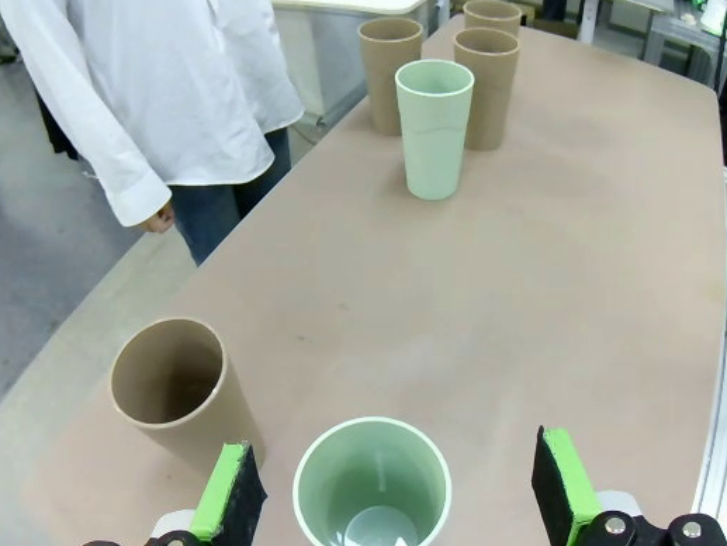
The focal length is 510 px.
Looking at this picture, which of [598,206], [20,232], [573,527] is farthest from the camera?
[20,232]

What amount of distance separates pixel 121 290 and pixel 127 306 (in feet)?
0.297

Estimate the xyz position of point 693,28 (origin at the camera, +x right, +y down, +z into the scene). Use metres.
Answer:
(1.252, -0.933, 1.488)

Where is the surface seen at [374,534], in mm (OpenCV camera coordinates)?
(11, 215, 385)

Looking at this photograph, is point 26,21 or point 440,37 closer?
point 26,21

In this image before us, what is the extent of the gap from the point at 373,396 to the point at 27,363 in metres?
1.664

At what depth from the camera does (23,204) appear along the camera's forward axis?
7.193ft

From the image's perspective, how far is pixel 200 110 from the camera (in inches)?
27.52

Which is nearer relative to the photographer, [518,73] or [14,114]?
[518,73]

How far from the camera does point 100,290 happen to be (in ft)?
5.825

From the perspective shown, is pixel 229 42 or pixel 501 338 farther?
pixel 229 42

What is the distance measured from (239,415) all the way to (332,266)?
0.258 metres

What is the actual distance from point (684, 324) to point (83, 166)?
264.5 cm

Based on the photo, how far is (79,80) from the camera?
54.6cm

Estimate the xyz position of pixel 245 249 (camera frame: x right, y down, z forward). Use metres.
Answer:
(-0.144, -0.029, 0.611)

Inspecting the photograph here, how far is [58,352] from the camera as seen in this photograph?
159.5 cm

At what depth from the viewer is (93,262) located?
1.876 metres

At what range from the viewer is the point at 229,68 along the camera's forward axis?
2.306 ft

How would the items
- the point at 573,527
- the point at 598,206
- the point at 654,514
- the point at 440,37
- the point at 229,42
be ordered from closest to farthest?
the point at 573,527 → the point at 654,514 → the point at 598,206 → the point at 229,42 → the point at 440,37

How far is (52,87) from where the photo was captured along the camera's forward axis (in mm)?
532

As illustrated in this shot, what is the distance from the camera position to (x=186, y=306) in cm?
55.8

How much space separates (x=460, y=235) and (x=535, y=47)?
0.584 m

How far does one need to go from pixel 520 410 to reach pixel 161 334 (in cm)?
32.4
